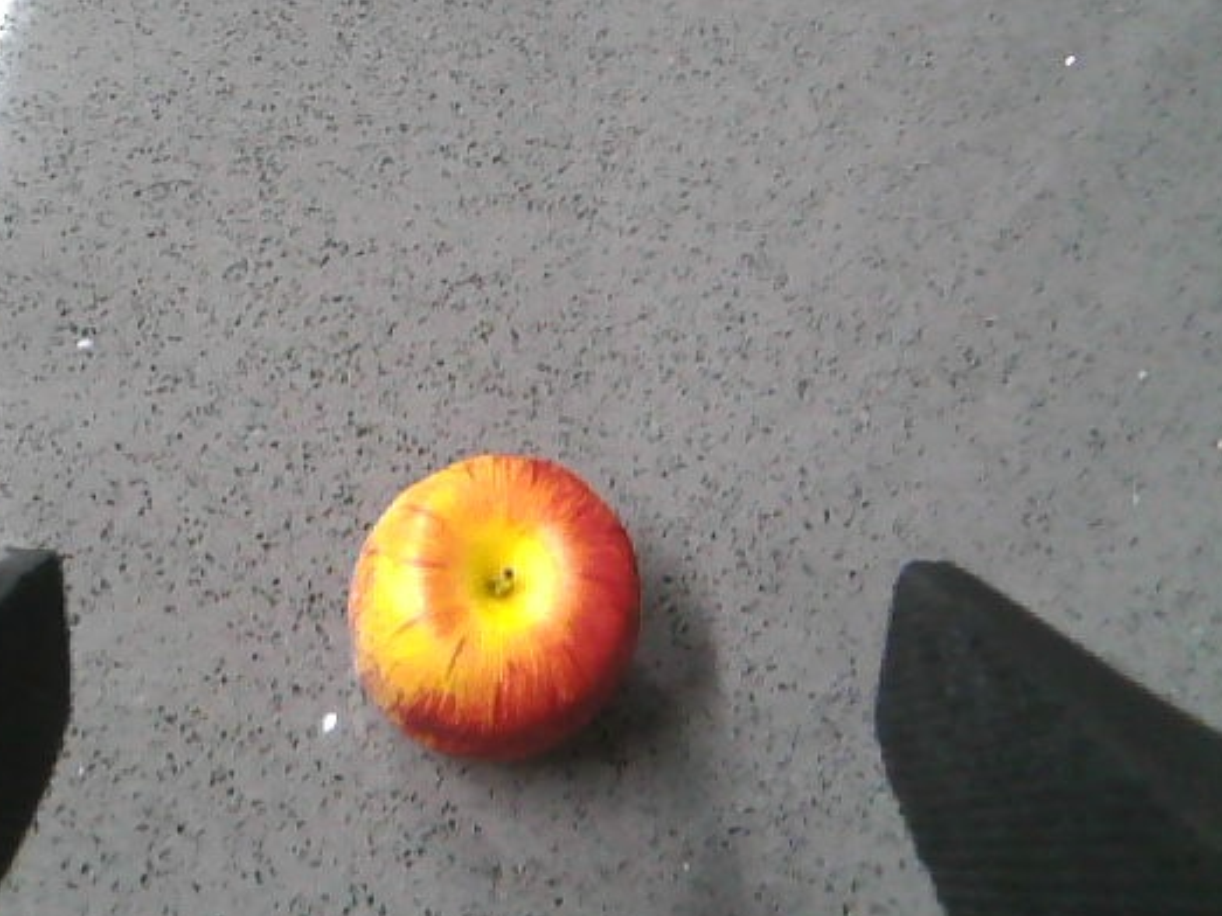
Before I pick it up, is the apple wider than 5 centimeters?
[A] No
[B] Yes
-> [B] Yes
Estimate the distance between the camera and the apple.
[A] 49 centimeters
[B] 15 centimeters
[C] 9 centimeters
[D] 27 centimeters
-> [D] 27 centimeters
